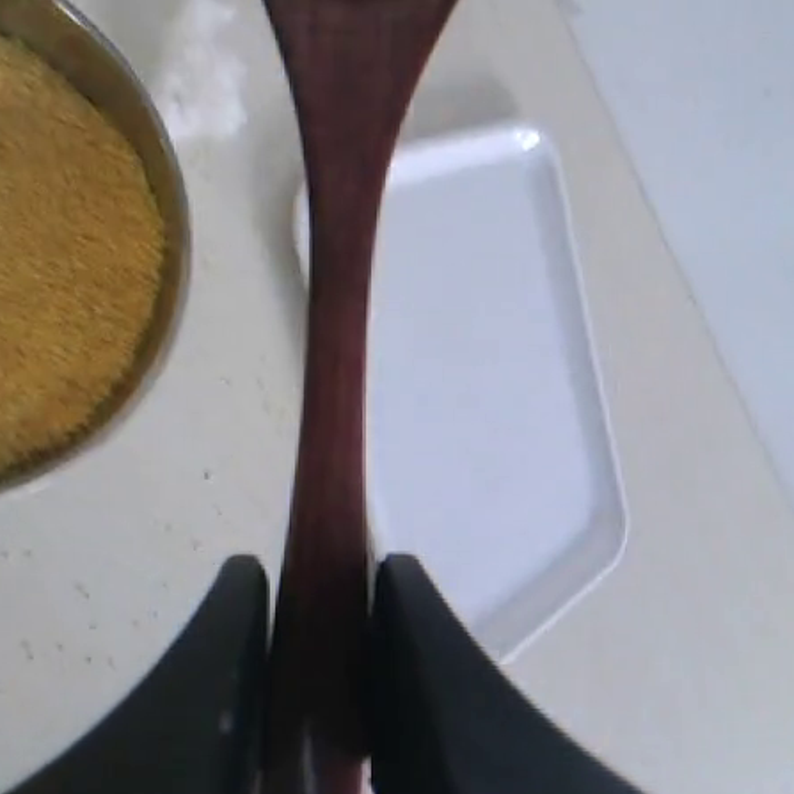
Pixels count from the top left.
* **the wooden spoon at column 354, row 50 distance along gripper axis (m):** 0.011
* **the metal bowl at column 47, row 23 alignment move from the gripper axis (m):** 0.071 to the left, 0.080 up
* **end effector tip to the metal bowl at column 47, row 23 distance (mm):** 185
